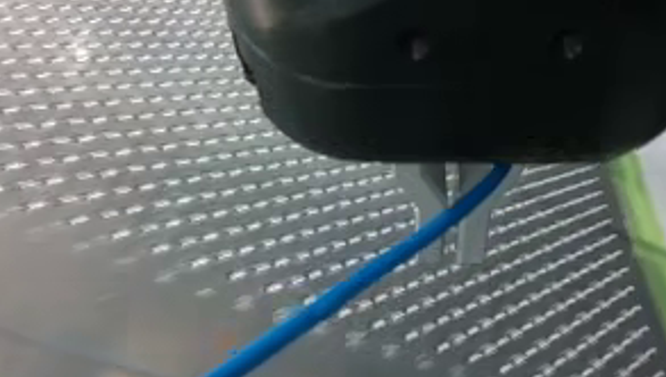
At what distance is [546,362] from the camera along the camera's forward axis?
1.306 feet

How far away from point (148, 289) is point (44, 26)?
0.712ft

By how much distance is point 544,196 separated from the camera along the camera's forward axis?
551mm

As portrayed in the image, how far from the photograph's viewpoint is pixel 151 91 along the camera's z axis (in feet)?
1.47

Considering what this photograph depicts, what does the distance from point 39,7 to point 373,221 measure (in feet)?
0.84

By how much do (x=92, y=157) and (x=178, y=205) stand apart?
0.05 meters

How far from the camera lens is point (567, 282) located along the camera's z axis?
1.540 ft

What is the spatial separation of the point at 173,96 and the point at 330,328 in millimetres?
193

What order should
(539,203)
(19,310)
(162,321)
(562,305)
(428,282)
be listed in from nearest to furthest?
(19,310), (162,321), (428,282), (562,305), (539,203)

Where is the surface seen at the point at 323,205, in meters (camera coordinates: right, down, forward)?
(-0.006, 0.011, 0.429)

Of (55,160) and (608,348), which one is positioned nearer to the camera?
(55,160)

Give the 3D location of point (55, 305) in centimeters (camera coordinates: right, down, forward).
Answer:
(-11.7, 5.0, 30.6)

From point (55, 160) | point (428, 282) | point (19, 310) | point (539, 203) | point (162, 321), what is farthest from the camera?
point (539, 203)

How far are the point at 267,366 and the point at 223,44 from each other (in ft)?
0.94

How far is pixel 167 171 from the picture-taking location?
1.305 ft

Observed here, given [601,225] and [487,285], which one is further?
[601,225]

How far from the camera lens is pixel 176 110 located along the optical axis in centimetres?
44.4

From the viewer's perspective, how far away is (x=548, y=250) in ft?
1.61

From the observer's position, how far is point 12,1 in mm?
464

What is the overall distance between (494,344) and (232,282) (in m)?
0.15

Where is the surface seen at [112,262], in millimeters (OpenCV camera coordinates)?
(-103, 35, 335)

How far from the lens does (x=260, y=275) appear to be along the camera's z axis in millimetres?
364

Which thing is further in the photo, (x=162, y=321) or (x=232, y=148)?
(x=232, y=148)
